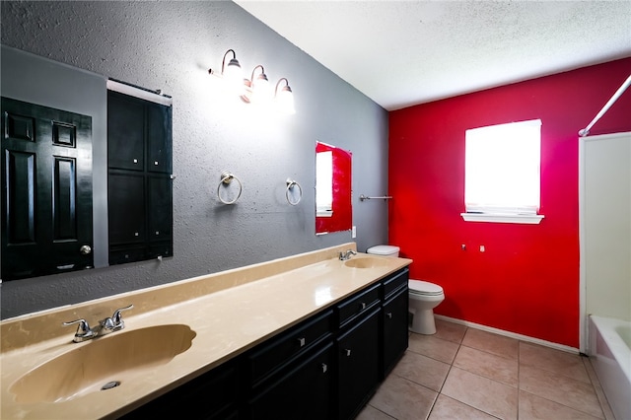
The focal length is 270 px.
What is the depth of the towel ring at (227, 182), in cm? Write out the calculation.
Edge pixels: (228, 172), (228, 205)
True span: about 18.7 cm
Apparent span = 205 - 172 = 33 px
Distance from the camera = focal length * true span / apparent span = 270 * 18.7 / 33 = 153.0 cm
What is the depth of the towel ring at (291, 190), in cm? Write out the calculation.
Edge pixels: (294, 180), (292, 205)
True span: about 18.4 cm
Apparent span = sqrt((294 - 292)^2 + (205 - 180)^2) = 25 px
Distance from the camera = focal length * true span / apparent span = 270 * 18.4 / 25 = 198.7 cm
